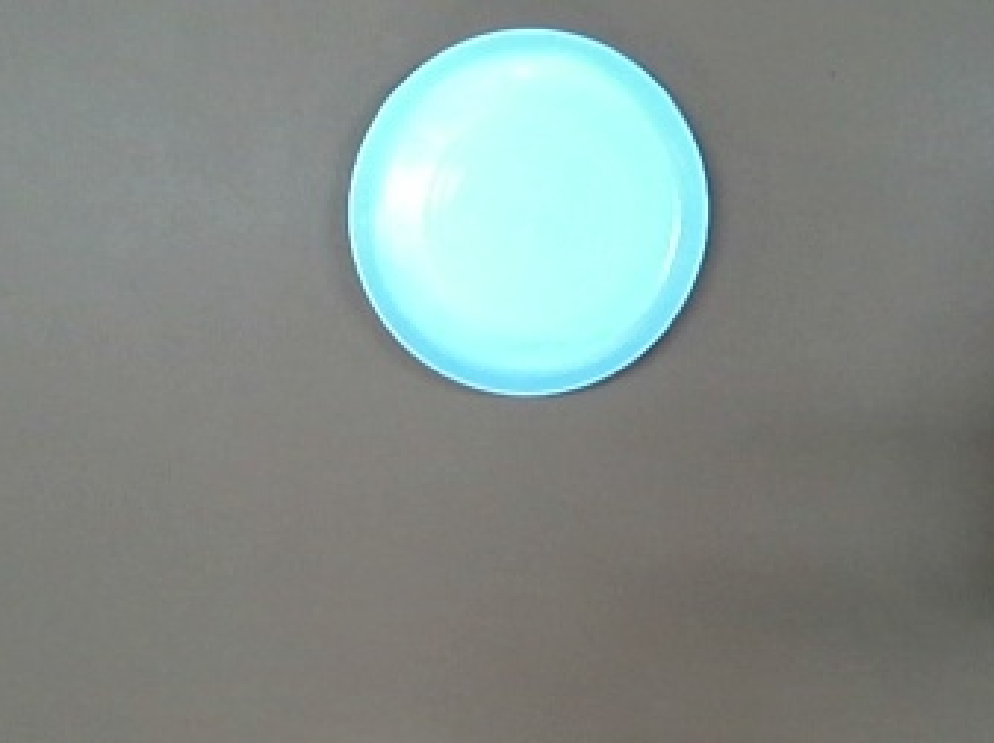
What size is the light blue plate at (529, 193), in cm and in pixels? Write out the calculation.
True size ≈ 18.4 cm
Opposite edges: (527, 30), (527, 393)
Size in pixels = 393 - 30 = 363 px
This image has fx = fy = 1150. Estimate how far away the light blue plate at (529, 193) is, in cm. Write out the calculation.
Depth = focal length × true size / size in pixels = 1150 × 18.4 / 363 = 58.3 cm
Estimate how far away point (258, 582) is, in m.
0.650
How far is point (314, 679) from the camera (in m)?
0.658
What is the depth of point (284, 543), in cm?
64.5
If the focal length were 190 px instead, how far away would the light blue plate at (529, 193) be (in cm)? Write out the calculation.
Depth = focal length × true size / size in pixels = 190 × 18.4 / 363 = 9.6 cm
